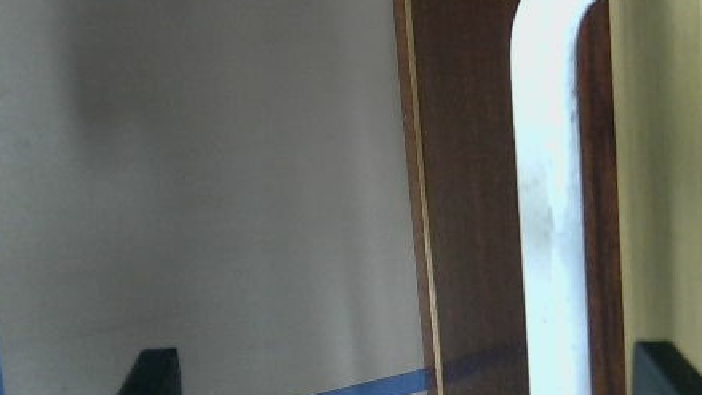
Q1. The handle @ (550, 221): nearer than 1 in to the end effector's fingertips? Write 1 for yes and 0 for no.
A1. 0

